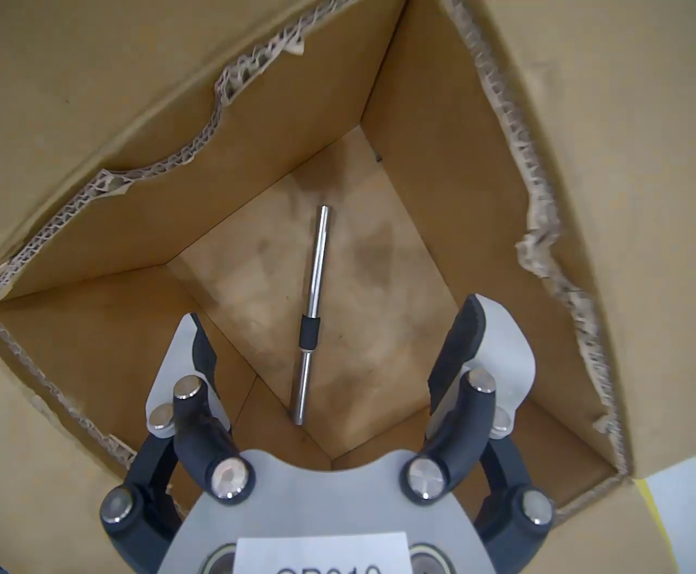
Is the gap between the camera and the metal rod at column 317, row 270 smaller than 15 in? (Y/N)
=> Y.
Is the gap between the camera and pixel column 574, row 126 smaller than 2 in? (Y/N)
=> N.
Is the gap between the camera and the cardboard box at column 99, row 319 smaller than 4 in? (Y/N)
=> N.
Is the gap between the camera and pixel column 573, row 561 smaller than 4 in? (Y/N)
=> N.
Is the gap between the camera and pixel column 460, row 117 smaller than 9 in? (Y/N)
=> Y.
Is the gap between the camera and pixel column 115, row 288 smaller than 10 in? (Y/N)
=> Y.
